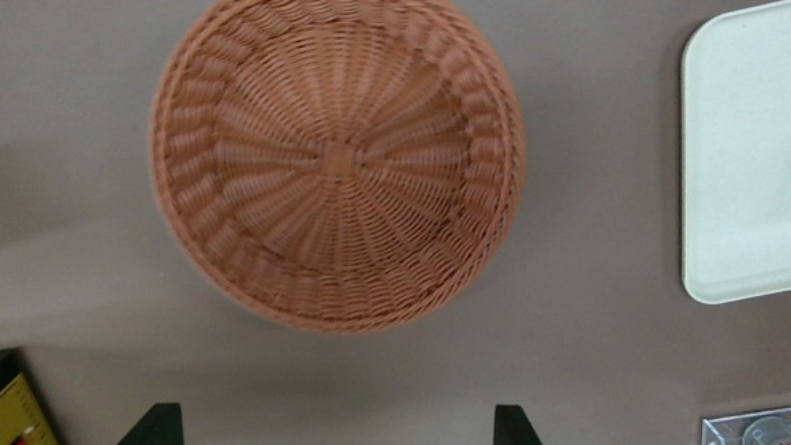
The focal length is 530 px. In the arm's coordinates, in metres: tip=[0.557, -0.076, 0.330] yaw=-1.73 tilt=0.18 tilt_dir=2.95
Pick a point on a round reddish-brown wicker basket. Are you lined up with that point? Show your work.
Round reddish-brown wicker basket: at (338, 134)
Going straight down, the gripper lands at: (367, 177)
Offset right in the image ~ -0.024 m
Offset up in the image ~ 0.038 m
Image right, in the arm's axes = (cos(yaw), sin(yaw)) = (cos(-1.73), sin(-1.73)) = (-0.159, -0.987)
Image up, in the arm's axes = (-sin(yaw), cos(yaw)) = (0.987, -0.159)
Move = offset right * image right + offset up * image up = -0.024 * (-0.159, -0.987) + 0.038 * (0.987, -0.159) = (0.041, 0.018) m
Goal = tip + move = (0.557, -0.076) + (0.041, 0.018) = (0.598, -0.058) m
Length of the move = sqrt(0.041**2 + 0.018**2) = 0.045 m
Lined up (within 0.02 m)? 0.045 >= 0.02, so no
